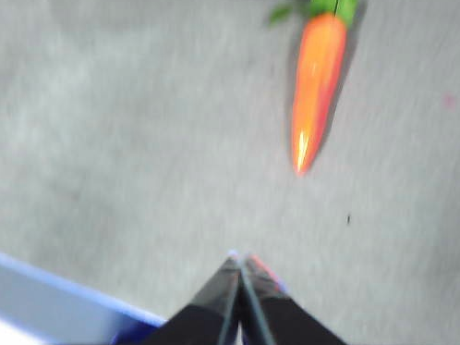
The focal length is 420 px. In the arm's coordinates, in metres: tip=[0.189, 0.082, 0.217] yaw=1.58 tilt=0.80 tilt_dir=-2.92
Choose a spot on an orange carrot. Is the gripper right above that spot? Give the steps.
Orange carrot: at (316, 72)
Where the gripper would land: (295, 325)
Gap right in the image ≈ 0.030 m
Gap up in the image ≈ 0.199 m
Image right, in the arm's axes = (cos(yaw), sin(yaw)) = (cos(1.58), sin(1.58)) = (-0.009, 1.000)
Image up, in the arm's axes = (-sin(yaw), cos(yaw)) = (-1.000, -0.009)
Move = gap right · image right + gap up · image up = 0.030 · (-0.009, 1.000) + 0.199 · (-1.000, -0.009) = (-0.199, 0.028) m
Goal = tip + move = (0.189, 0.082) + (-0.199, 0.028) = (-0.010, 0.110) m
Length of the move = √((-0.199)² + 0.028²) = 0.201 m
Lined up (within 0.02 m)? 0.201 ≥ 0.02, so no
